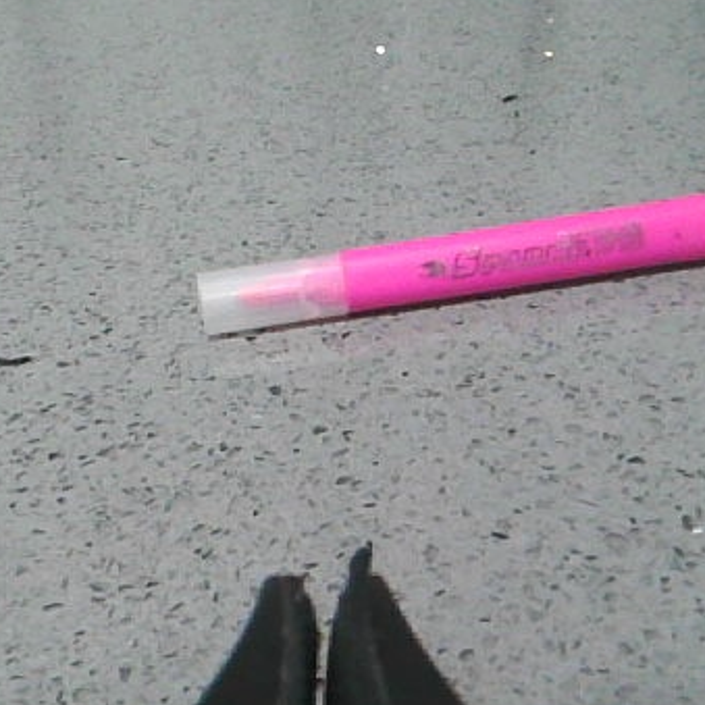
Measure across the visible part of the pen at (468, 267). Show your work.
Actual span ≈ 1.6 cm
Opposite edges: (463, 231), (472, 294)
Apparent span = sqrt((472 - 463)^2 + (294 - 231)^2) = 64 px
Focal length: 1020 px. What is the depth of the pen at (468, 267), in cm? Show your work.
Depth = focal length * actual span / apparent span = 1020 * 1.6 / 64 = 25.5 cm
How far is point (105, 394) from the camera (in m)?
0.234
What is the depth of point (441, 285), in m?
0.247
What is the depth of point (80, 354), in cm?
24.8
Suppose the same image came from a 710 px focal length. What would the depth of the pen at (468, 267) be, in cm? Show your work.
Depth = focal length * actual span / apparent span = 710 * 1.6 / 64 = 17.8 cm
